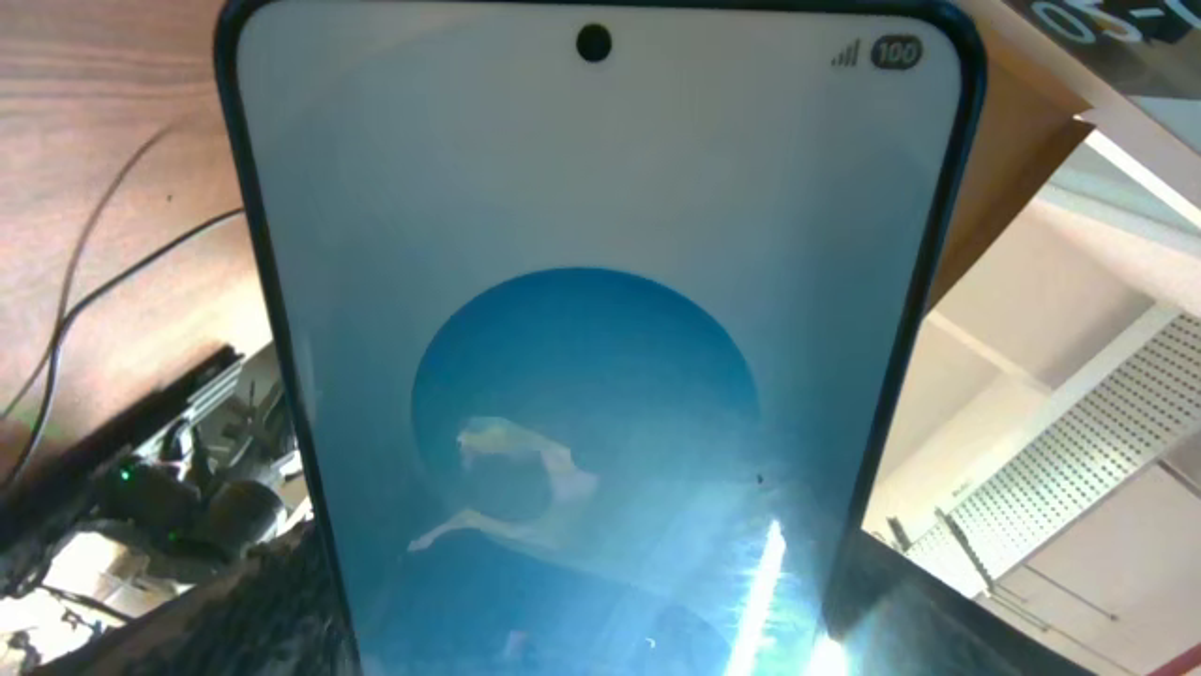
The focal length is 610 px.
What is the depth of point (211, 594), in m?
0.067
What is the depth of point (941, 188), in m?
0.064
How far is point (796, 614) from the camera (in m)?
0.091
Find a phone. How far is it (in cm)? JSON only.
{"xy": [597, 203], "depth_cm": 6.6}
